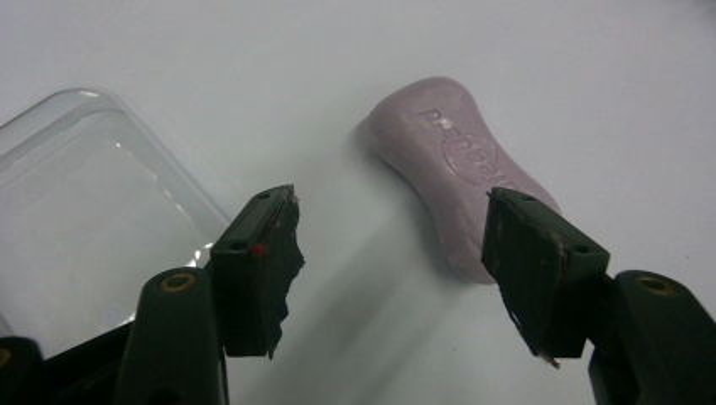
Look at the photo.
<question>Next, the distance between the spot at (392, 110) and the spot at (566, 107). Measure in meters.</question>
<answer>0.103 metres</answer>
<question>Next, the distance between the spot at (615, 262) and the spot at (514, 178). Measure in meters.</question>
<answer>0.070 metres</answer>
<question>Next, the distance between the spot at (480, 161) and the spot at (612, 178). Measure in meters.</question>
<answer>0.083 metres</answer>
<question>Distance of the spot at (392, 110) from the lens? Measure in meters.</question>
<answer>0.155 metres</answer>
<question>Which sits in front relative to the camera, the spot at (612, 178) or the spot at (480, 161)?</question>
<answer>The spot at (480, 161)</answer>
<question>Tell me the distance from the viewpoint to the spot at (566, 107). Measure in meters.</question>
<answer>0.192 metres</answer>
